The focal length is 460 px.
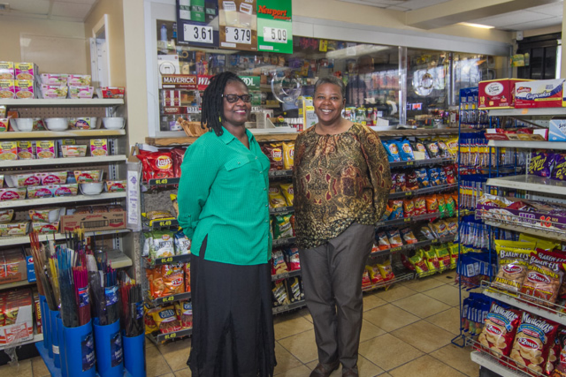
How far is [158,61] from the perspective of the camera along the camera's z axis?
392cm

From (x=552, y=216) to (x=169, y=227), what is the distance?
2895 millimetres

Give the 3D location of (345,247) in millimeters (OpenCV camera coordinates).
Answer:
(395, 373, 2947)

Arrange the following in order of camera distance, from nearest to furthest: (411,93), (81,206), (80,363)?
1. (80,363)
2. (81,206)
3. (411,93)

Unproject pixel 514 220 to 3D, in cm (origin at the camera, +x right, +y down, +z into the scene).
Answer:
(144, 20, 288)

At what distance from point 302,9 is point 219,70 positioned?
42.3 inches

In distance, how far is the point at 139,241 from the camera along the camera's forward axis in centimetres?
387

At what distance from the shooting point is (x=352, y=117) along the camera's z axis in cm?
526

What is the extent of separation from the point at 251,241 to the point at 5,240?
7.73ft

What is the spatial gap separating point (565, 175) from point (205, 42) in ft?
9.67

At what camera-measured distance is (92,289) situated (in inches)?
94.3

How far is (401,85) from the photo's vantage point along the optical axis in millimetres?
5707

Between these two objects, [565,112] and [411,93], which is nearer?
[565,112]

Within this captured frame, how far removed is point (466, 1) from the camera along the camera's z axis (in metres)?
4.77

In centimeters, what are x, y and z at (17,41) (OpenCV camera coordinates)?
(-280, -155, 489)

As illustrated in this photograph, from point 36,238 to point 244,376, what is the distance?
154cm

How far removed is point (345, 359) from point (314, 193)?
1126 millimetres

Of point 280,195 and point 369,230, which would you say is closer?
point 369,230

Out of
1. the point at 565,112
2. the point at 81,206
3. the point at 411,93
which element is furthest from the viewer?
the point at 411,93

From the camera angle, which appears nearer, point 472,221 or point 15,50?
point 472,221

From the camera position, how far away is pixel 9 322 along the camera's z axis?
3.56 m

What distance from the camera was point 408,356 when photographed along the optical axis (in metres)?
3.60

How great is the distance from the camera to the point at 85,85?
12.9 ft
